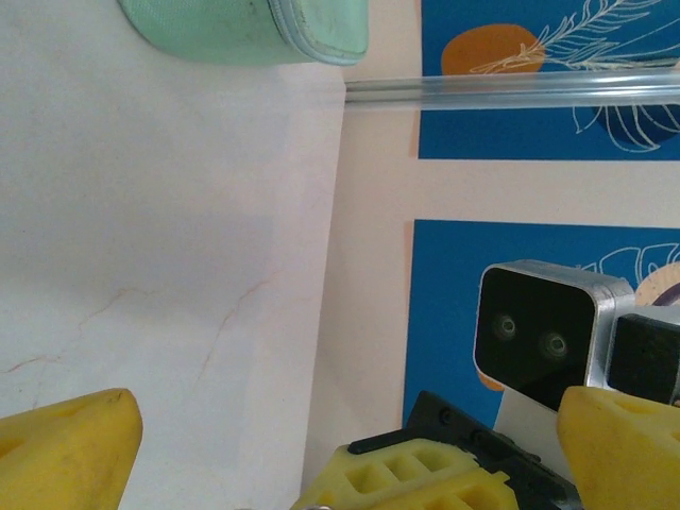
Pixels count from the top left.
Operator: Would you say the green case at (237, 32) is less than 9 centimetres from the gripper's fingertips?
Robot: nope
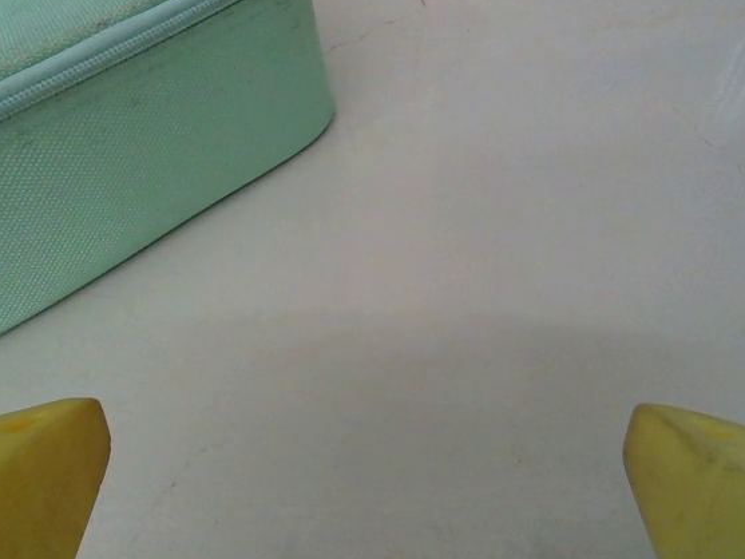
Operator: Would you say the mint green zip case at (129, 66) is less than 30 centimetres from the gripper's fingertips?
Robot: yep
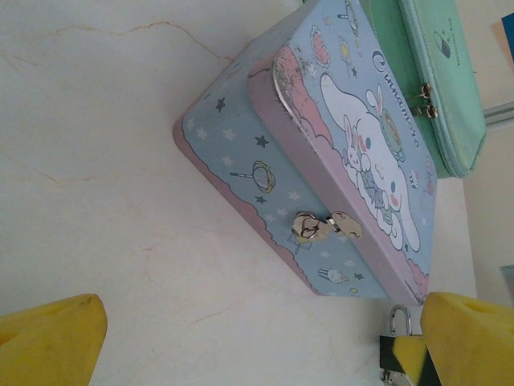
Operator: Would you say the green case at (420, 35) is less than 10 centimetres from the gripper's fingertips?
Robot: nope
